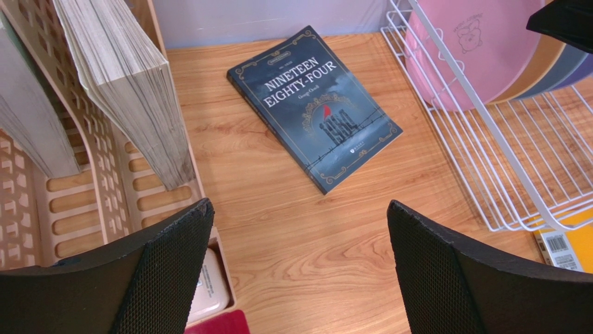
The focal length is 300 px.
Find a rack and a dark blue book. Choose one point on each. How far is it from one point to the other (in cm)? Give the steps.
Rack: pixel (517, 142), depth ≈ 49.3 cm
Dark blue book: pixel (312, 102), depth ≈ 40.9 cm
Offset across the image ≈ 34.7 cm
Depth offset = 49.3 - 40.9 = 8.4 cm
Total distance = sqrt(offset across the image^2 + depth offset^2) = sqrt(34.7^2 + 8.4^2) = 35.7 cm
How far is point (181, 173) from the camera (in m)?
0.317
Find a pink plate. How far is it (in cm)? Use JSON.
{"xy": [488, 41], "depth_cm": 38.6}
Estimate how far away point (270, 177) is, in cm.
37.8
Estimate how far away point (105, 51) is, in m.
0.167
